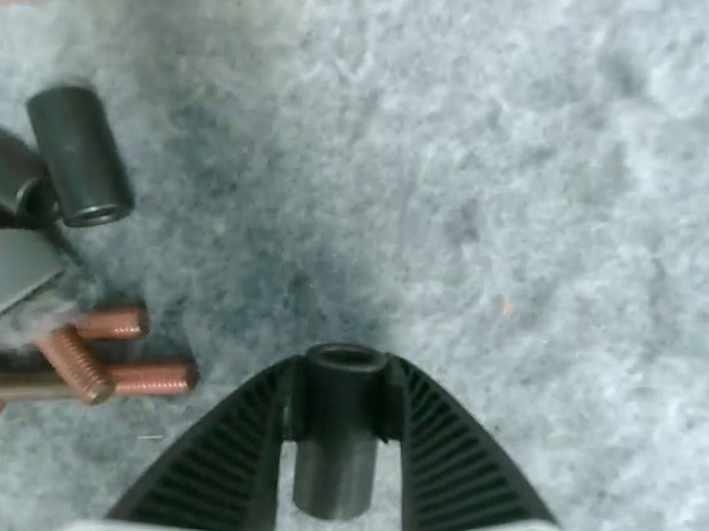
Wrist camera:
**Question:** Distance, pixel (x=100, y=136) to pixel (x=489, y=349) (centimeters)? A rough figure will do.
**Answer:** 12 centimeters

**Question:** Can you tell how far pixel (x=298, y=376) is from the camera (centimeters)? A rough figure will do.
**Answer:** 11 centimeters

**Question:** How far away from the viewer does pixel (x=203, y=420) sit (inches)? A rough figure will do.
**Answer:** 4 inches

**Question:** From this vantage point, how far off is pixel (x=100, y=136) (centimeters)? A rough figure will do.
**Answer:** 15 centimeters

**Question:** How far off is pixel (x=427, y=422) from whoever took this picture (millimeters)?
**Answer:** 98 millimeters

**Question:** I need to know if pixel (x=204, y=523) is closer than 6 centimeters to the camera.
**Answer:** no

